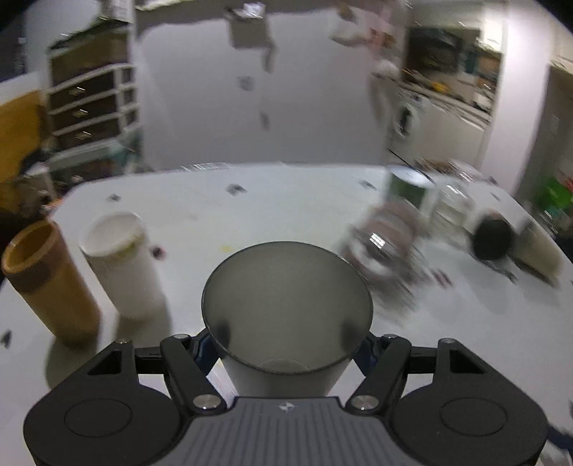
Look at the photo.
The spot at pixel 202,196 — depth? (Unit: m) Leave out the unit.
0.432

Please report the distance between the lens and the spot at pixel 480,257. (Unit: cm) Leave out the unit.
34.0

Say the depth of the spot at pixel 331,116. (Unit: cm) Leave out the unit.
99.9

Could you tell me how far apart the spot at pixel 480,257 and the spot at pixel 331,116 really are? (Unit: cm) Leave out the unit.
90.2

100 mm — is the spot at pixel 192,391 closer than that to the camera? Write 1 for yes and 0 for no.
1

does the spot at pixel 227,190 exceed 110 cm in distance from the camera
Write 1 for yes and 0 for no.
0

